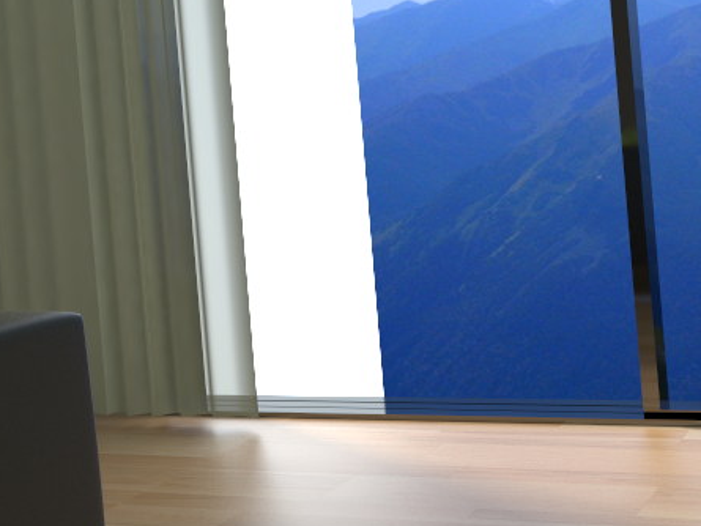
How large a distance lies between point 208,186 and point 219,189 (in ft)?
0.10

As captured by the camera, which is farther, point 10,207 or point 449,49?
point 449,49

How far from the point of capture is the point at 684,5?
30.7ft

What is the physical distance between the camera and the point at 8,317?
163 centimetres

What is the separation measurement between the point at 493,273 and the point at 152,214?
19.8 feet

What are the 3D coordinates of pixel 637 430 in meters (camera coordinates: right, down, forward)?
(0.71, 0.41, 3.52)

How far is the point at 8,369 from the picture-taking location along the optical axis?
5.14 feet

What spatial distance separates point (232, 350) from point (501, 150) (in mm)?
6051

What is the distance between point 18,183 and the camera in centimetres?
418

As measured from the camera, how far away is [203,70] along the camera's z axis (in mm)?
3829

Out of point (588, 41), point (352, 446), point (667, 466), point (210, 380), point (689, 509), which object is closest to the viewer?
point (689, 509)

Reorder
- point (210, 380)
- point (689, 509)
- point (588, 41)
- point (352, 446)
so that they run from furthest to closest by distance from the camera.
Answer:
point (588, 41) → point (210, 380) → point (352, 446) → point (689, 509)

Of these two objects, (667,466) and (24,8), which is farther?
(24,8)

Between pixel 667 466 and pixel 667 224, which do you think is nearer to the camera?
pixel 667 466

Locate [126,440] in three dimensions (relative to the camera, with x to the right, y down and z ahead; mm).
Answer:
(-613, 481, 3865)

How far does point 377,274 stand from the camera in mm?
9693

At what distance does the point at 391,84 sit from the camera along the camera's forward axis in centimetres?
961

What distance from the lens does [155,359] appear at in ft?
13.1

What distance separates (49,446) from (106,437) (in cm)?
233

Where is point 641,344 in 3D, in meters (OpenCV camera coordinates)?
(0.73, 0.20, 3.59)

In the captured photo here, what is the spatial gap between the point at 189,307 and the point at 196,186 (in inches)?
13.8

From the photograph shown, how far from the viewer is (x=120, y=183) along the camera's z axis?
399cm

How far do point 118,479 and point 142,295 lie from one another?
695mm
